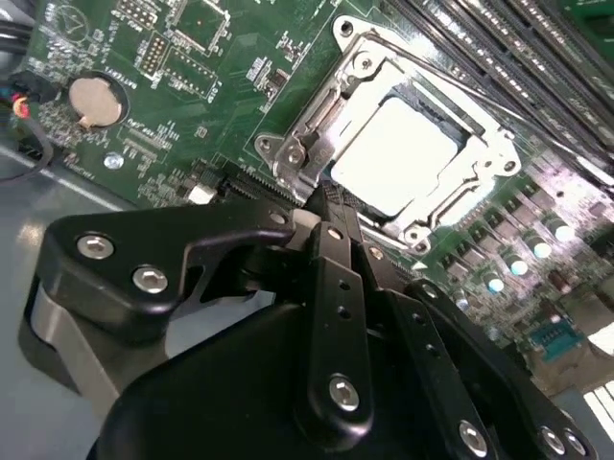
estimated depth of the coin cell battery @ [91, 101] - 151 millimetres
estimated depth of the point at [602, 199] - 179 millimetres
estimated depth of the cpu cover @ [317, 129] - 156 millimetres
estimated depth of the point at [35, 304] - 72 millimetres
estimated depth of the point at [202, 297] - 100 millimetres
estimated depth of the point at [263, 372] - 68 millimetres
the point at [602, 199]–the coin cell battery @ [91, 101] distance - 232 millimetres
the point at [233, 179] observed depth - 168 millimetres
